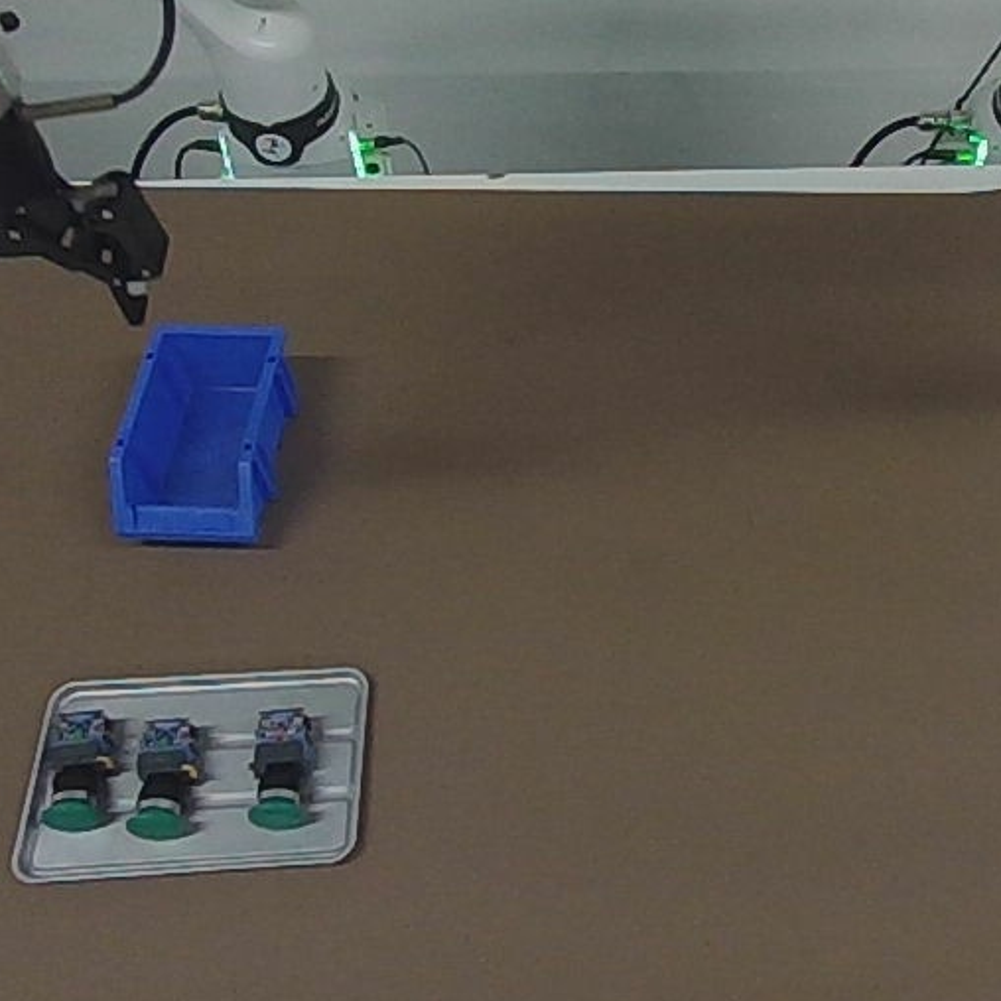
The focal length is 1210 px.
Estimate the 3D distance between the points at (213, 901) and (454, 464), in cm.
38.6
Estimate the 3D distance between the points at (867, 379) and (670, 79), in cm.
95.9
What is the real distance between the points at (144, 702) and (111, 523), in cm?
16.0
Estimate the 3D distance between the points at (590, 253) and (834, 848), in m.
0.609
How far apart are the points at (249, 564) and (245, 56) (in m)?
0.525
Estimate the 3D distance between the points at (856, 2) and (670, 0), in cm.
27.7
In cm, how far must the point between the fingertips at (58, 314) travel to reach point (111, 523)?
32.8
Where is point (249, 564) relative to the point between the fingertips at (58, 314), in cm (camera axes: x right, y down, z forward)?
1.6, 17.8, 28.0
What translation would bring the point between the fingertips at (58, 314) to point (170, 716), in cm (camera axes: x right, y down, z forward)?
-1.4, 28.1, 19.5
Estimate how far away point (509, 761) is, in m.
0.896
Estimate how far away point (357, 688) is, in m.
0.922
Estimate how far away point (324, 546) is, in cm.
99.8
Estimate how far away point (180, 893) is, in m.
0.837
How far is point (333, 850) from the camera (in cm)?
84.9
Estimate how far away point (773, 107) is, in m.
1.952
